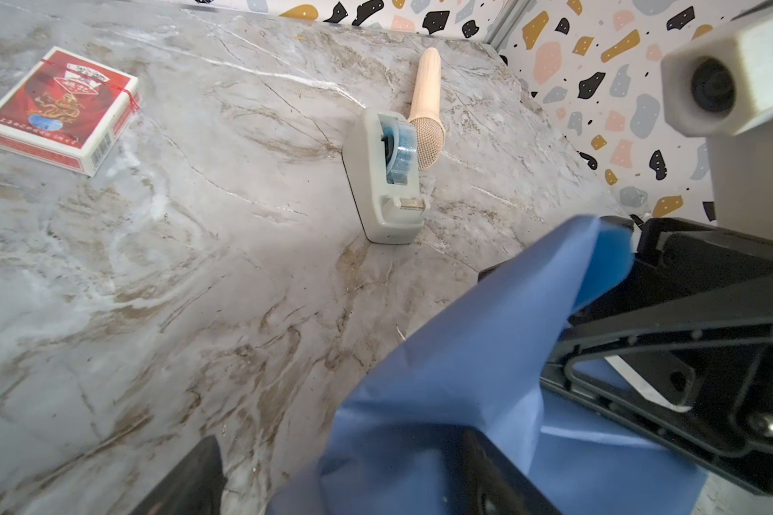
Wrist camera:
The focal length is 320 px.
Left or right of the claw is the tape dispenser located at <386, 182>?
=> I'd say right.
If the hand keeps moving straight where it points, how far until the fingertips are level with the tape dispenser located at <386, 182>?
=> Around 22.6 centimeters forward.
